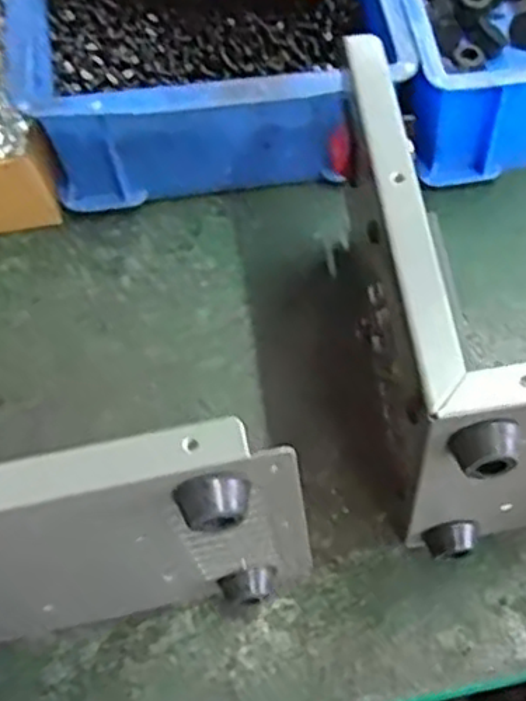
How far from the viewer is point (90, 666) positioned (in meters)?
0.38

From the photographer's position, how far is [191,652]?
375 mm

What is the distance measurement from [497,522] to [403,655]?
75 mm

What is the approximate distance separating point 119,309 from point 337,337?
122 millimetres

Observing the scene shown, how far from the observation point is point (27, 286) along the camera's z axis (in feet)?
1.60

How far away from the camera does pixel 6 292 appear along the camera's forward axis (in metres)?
0.49

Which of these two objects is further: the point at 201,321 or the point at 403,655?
the point at 201,321

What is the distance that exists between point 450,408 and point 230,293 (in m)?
0.23

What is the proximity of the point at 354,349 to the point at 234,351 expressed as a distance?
65mm

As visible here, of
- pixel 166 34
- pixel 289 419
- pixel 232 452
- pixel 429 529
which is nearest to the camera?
pixel 232 452

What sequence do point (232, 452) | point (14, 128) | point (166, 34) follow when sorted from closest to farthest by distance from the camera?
1. point (232, 452)
2. point (14, 128)
3. point (166, 34)

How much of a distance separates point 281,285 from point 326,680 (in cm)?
21.6

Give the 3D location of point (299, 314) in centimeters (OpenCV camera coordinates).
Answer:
(2.1, -1.9, 46.3)

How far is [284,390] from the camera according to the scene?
0.44 metres

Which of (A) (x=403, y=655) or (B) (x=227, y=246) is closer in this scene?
(A) (x=403, y=655)

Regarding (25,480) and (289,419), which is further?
(289,419)

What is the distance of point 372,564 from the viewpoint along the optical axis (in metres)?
0.39

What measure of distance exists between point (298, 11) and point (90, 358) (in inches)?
9.60

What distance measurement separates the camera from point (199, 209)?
50.0 centimetres

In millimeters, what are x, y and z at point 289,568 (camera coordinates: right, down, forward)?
(13, 101, 379)

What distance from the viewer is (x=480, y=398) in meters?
0.26

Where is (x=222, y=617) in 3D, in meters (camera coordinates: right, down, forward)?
(-0.018, 0.124, 0.382)

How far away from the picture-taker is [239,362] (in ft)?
1.48
